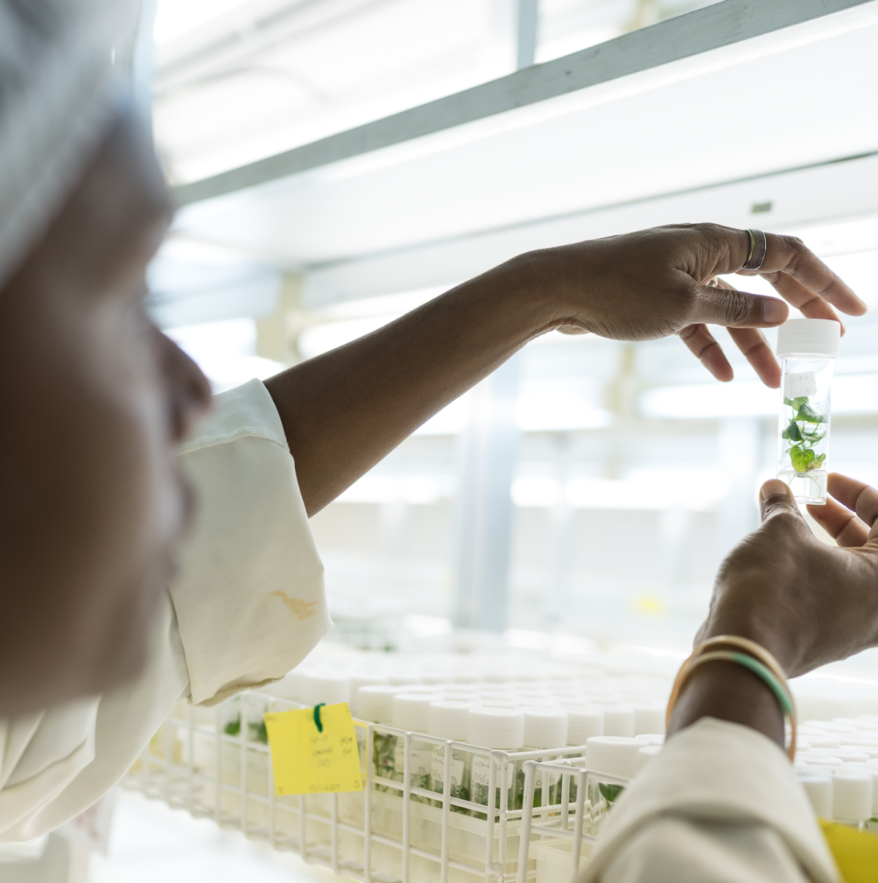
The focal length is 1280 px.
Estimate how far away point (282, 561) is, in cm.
67.5
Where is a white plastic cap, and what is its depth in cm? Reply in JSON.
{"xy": [809, 337], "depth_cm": 69.5}
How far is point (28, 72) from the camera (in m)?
0.398
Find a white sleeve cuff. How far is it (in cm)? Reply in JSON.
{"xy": [247, 554], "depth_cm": 66.9}
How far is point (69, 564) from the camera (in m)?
0.435
